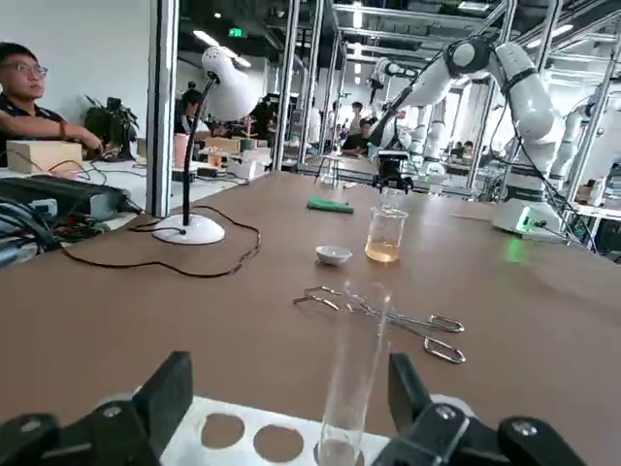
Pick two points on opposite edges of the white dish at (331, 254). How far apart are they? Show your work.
Physical size ≈ 6.2 cm
Edge pixels: (317, 255), (351, 255)
Size in pixels = 351 − 317 = 34 px
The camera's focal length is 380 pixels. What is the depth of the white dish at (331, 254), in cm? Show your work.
Depth = focal length × physical size ÷ size in pixels = 380 × 6.2 ÷ 34 = 69.3 cm
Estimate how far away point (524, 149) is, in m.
1.18
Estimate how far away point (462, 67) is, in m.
1.20
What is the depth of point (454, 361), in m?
0.43
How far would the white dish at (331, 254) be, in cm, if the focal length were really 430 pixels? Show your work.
Depth = focal length × physical size ÷ size in pixels = 430 × 6.2 ÷ 34 = 78.4 cm
